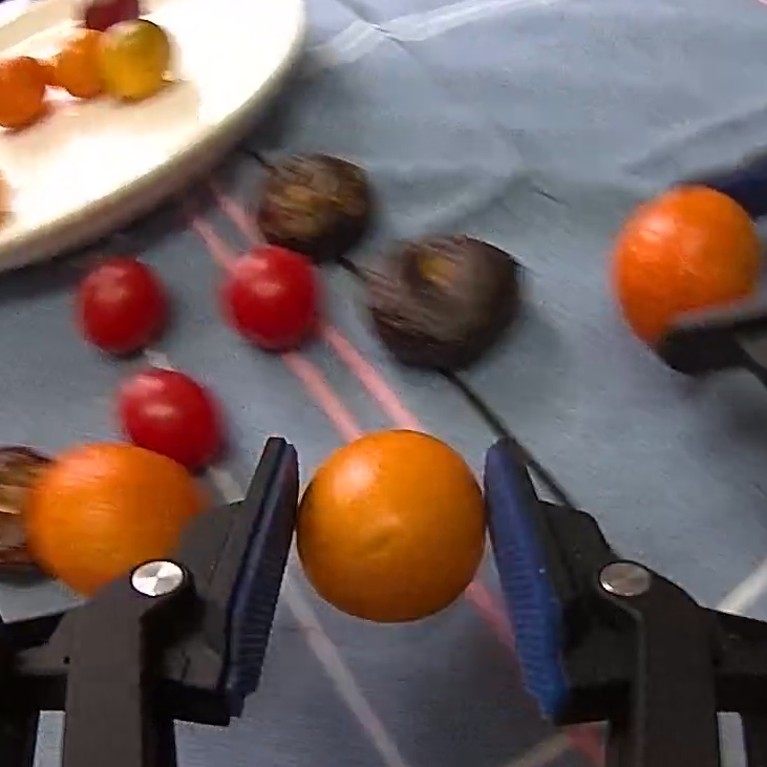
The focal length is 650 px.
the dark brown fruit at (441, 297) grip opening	4.4 centimeters
